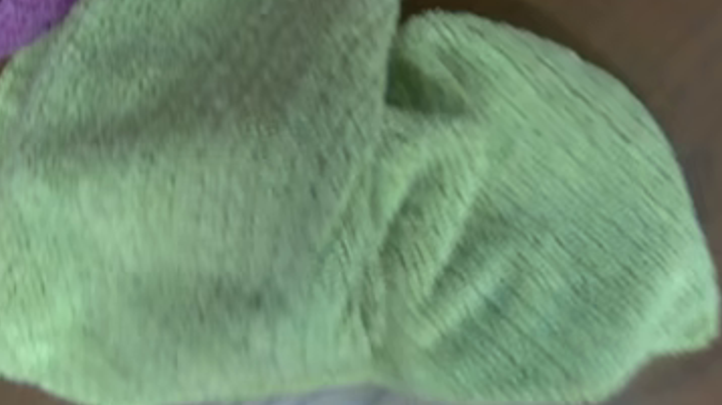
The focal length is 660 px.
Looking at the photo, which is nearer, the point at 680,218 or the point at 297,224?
the point at 297,224

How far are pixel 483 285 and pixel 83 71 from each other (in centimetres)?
12.7

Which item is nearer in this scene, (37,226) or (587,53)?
(37,226)

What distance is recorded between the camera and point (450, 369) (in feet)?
0.623

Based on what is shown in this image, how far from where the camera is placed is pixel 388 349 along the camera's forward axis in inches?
7.46

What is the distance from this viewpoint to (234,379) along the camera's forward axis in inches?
7.54

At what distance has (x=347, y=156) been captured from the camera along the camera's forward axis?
157mm

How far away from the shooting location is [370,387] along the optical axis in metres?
0.228

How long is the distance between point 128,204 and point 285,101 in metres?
0.051

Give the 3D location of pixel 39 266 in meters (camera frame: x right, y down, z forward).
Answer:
(-0.094, 0.019, 0.190)

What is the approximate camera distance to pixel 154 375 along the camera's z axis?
198 millimetres

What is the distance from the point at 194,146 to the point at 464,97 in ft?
0.246

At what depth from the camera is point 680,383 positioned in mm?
224

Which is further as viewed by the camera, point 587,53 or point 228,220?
point 587,53

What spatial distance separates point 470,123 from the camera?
179mm

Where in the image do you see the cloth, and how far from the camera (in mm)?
[311,210], 160 mm

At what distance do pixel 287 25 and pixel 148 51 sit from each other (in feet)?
0.135

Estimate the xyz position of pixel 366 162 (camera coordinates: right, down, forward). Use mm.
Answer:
(1, -10, 160)
